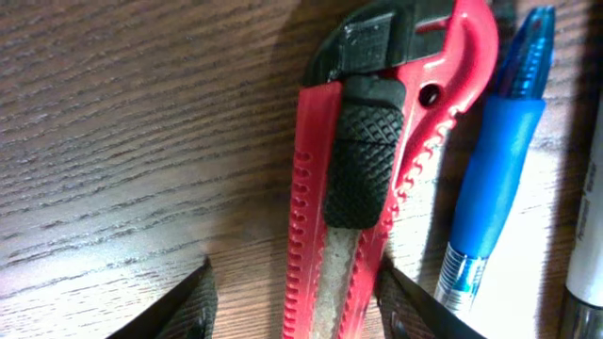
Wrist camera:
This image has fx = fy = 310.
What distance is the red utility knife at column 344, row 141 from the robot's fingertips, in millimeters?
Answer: about 52 millimeters
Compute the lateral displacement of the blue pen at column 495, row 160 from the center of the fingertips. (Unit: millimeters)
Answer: 45 millimeters right
